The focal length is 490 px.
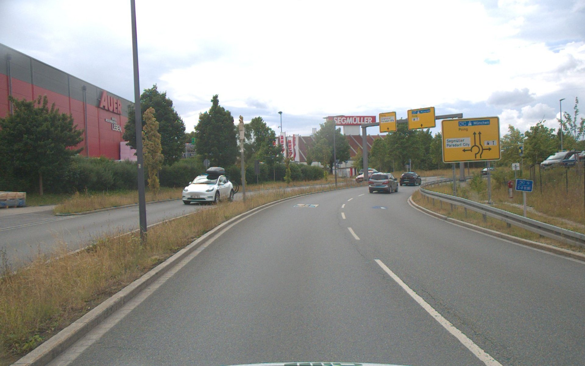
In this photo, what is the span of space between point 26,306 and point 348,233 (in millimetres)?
9766

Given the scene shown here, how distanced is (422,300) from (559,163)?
3611cm

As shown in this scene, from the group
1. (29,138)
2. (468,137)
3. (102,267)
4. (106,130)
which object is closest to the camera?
(102,267)

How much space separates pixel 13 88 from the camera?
40767mm

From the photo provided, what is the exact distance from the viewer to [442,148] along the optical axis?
23.7 metres

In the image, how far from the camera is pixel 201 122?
187 ft

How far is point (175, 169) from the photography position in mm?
49289

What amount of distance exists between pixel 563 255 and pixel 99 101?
56.9 meters

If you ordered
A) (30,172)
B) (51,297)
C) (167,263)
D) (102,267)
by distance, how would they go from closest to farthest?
(51,297) < (102,267) < (167,263) < (30,172)

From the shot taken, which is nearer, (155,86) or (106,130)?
(155,86)

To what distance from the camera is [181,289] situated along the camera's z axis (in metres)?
6.69

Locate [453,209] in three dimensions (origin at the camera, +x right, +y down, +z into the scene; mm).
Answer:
(6525, 1151, 20534)

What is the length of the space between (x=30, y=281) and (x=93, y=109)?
177 feet

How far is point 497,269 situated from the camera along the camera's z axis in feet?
28.3

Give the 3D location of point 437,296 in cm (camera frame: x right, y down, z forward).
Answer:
(187, 148, 655)

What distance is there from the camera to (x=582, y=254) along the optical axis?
9676 millimetres

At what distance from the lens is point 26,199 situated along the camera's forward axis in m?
30.1

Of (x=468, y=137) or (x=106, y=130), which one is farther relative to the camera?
(x=106, y=130)

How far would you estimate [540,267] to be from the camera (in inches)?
340

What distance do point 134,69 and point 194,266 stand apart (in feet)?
15.8

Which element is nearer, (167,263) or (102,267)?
(102,267)

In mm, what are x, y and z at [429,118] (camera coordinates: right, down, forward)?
(14171, -6236, 52587)

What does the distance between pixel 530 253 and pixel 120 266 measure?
314 inches
